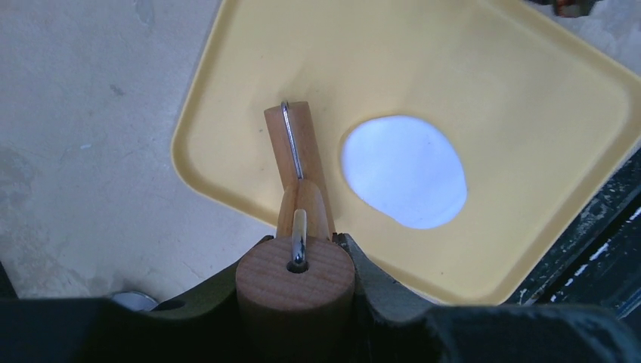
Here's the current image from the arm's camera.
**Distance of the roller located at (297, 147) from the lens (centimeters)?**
Estimated at 20.8 centimeters.

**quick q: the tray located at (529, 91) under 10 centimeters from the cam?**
no

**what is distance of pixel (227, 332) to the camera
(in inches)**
2.9 inches or so.

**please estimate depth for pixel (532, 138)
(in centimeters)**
Roughly 25.1 centimeters.

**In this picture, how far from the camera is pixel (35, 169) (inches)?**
I'd estimate 10.1 inches.

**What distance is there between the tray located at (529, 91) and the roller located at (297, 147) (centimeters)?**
approx 17.8 centimeters

